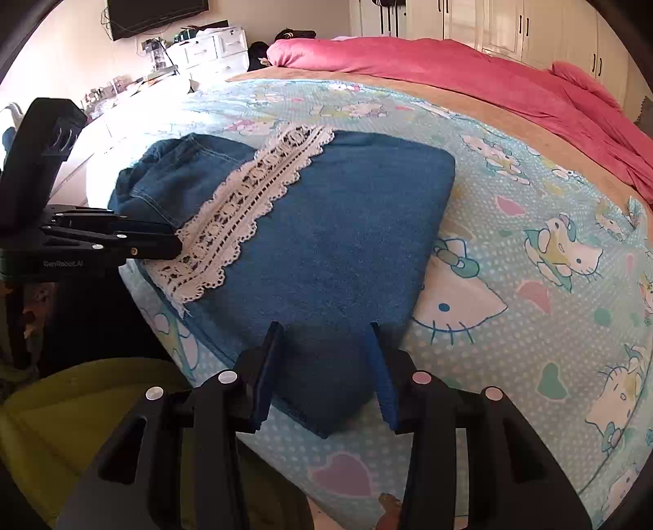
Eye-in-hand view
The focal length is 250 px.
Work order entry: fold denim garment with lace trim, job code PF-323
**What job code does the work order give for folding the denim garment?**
PF-323

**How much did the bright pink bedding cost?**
Can't tell from the photo

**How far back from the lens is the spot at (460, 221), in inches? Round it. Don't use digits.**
Seven inches.

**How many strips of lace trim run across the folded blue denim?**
There is one strip of lace trim.

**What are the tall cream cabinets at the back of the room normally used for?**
Storing clothes and household things

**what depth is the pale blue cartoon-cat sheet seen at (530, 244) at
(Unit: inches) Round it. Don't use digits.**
Six inches.

